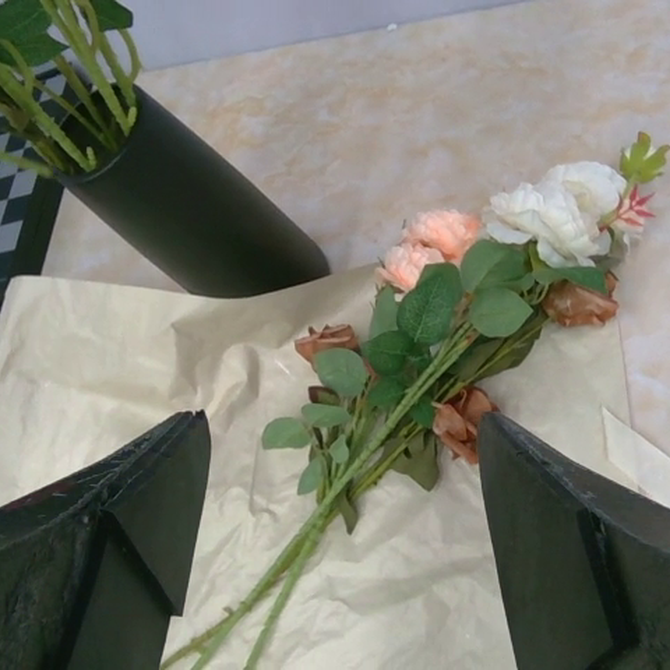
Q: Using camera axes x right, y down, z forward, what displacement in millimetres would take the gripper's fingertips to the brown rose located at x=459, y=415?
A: (69, 27, 226)
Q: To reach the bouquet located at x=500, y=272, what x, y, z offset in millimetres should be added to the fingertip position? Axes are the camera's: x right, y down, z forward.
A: (94, -62, 226)
